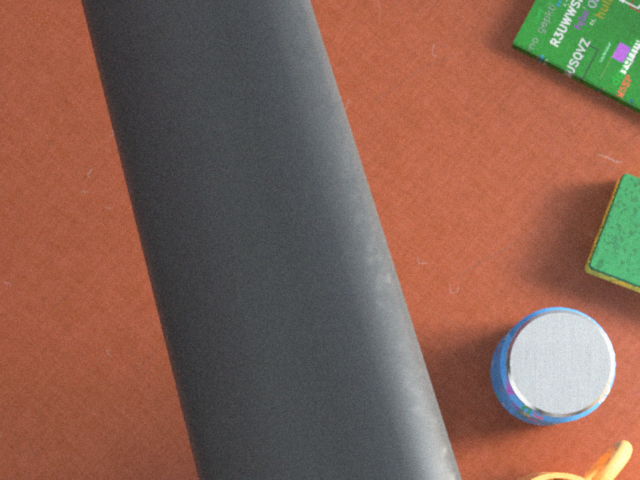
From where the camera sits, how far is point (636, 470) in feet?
4.426

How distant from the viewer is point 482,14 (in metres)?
1.383

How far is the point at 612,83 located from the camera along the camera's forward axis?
1.362 meters

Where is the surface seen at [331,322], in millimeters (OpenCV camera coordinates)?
(3, 22, 564)

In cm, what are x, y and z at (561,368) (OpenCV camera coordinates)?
(14.3, 7.6, 123.2)

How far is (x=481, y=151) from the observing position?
4.507ft

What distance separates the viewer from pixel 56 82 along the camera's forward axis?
4.546 ft

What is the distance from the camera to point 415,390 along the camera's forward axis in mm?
566

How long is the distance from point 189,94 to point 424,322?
2.537ft

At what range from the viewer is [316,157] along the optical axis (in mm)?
595

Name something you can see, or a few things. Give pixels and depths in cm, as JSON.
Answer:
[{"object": "jar", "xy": [553, 367], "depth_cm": 123.2}]

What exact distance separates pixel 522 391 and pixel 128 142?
64.9 centimetres

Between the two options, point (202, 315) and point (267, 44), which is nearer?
point (202, 315)

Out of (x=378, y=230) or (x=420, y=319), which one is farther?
(x=420, y=319)

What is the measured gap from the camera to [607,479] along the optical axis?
1.255m

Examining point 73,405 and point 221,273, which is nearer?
point 221,273

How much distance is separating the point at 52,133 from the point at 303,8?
765mm
